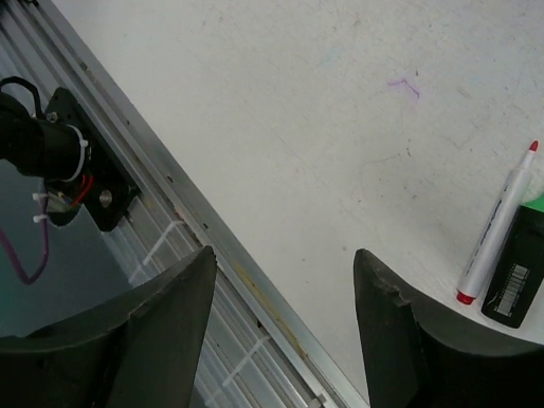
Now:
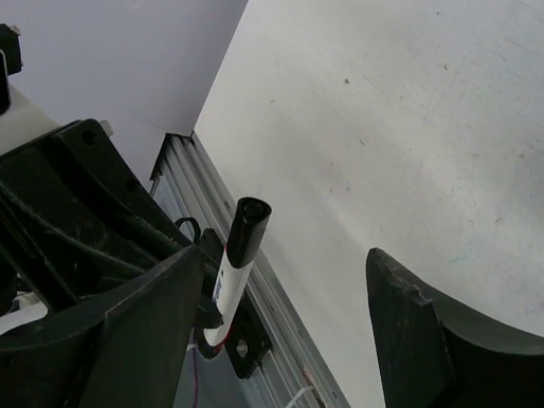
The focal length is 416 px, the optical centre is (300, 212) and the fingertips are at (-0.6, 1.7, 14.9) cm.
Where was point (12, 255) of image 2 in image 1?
out of view
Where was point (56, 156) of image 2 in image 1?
out of view
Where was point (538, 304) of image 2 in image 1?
[385, 85]
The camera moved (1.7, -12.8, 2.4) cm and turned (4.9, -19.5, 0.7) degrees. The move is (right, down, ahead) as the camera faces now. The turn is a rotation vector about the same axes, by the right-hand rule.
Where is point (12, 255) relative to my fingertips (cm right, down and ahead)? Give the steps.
Same point in image 1: out of view, so can't triangulate
Depth by eye ≈ 20.3 cm
Right of the camera ≈ -14.3 cm
Down from the camera ≈ 2.1 cm
From the fingertips = (right, down, depth) − fingertips = (-14.3, 2.1, 20.3) − (-0.6, 1.7, 14.9) = (-13.7, 0.4, 5.4) cm
Would closing now pinch that exact spot? no
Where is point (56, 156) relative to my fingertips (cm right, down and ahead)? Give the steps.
Same point in image 1: out of view, so can't triangulate
Depth by eye ≈ 20.5 cm
Right of the camera ≈ -12.2 cm
Down from the camera ≈ -2.8 cm
From the fingertips = (right, down, depth) − fingertips = (-12.2, -2.8, 20.5) − (-0.6, 1.7, 14.9) = (-11.6, -4.5, 5.6) cm
Would closing now pinch that exact spot? no
